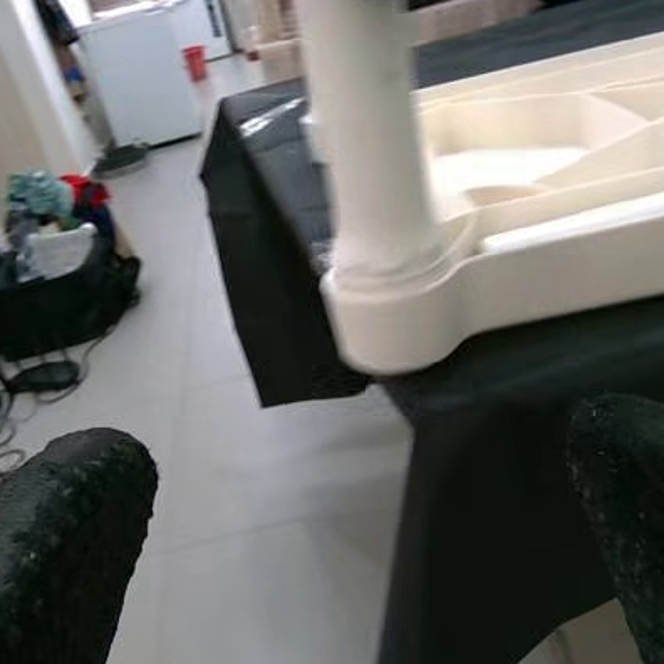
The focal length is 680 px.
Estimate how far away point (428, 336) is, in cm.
27.4
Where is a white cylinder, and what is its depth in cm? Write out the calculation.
Location: (354, 36)
Edge pixels: (323, 137), (416, 125)
Apparent size = sqrt((416 - 323)**2 + (137 - 125)**2) = 94 px
Actual size ~ 3.5 cm
Distance = focal length * actual size / apparent size = 680 * 3.5 / 94 = 25.3 cm
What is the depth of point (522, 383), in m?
0.26
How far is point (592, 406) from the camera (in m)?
0.10
